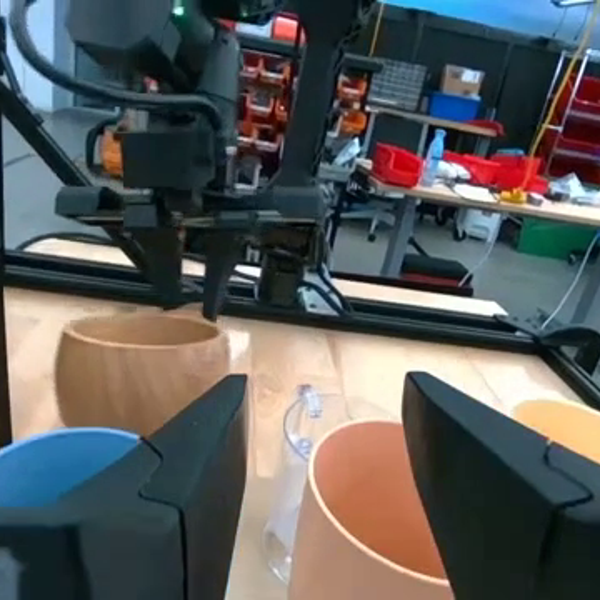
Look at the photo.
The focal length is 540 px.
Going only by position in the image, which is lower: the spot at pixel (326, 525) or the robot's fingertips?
the spot at pixel (326, 525)
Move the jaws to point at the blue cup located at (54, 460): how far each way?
95 millimeters to the left, 75 millimeters down
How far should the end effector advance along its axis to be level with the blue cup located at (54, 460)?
78 millimeters
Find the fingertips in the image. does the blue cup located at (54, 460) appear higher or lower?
lower
